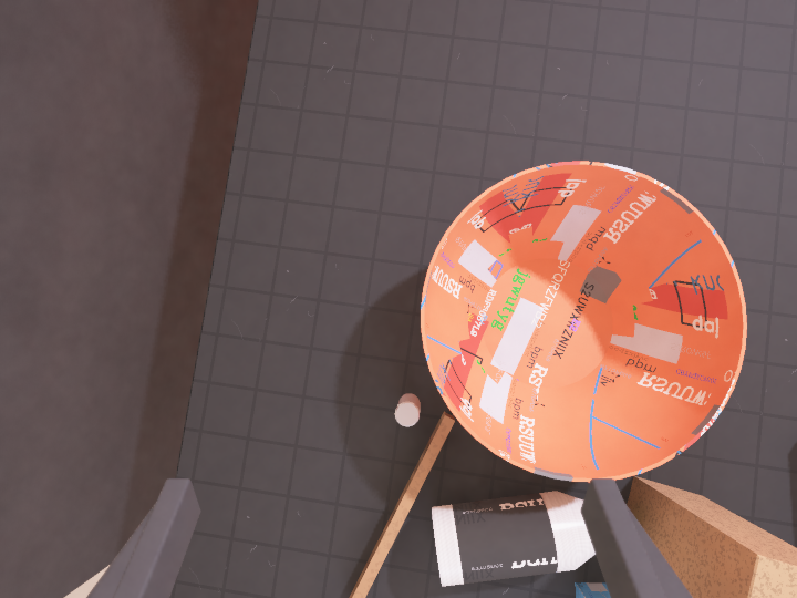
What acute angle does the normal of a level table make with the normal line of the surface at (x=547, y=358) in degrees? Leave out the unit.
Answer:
0
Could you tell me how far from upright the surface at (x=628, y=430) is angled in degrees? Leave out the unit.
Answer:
28
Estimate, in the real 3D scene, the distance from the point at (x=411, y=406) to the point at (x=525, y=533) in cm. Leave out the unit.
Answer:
11
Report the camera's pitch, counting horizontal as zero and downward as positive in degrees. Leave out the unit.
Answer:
84
